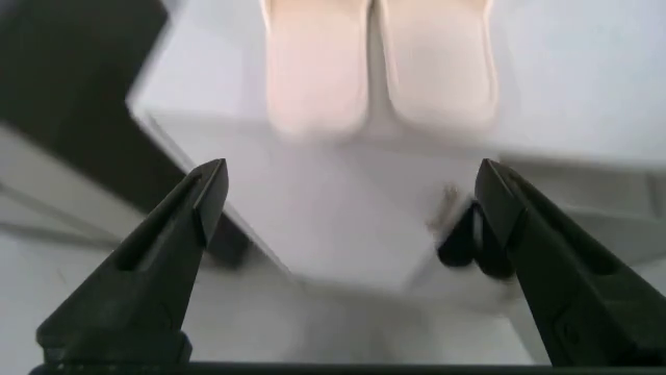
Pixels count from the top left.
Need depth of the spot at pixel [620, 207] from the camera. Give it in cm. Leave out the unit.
23.9
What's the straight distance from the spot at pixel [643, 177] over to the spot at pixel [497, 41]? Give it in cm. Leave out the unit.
15.9
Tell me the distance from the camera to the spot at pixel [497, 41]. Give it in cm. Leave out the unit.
30.4
